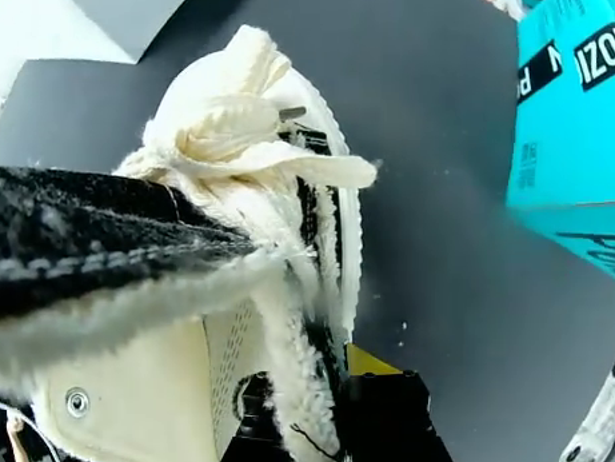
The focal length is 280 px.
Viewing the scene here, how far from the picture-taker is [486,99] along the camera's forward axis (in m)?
0.219

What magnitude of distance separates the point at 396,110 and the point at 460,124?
0.063m

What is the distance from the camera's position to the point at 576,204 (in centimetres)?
12.5

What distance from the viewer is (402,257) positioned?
22.1 centimetres

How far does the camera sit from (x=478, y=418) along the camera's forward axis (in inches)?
8.60

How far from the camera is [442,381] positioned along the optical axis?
0.219 metres

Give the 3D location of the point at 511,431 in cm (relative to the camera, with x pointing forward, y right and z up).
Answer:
(21.7, 25.3, -25.6)

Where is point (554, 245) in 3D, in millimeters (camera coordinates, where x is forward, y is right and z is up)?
(216, 262, -11)

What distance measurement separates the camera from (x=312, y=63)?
0.735 feet

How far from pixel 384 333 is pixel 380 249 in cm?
7.2

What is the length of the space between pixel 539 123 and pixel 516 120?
4.2 centimetres

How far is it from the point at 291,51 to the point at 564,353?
0.463m

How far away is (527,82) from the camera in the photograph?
199mm

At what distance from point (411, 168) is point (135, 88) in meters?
0.286

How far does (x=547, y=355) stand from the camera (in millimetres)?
216

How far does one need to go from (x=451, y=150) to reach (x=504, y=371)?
9.36 inches

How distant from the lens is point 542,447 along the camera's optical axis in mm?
216

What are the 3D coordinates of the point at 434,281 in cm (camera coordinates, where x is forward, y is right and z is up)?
(22.0, 10.7, -4.2)
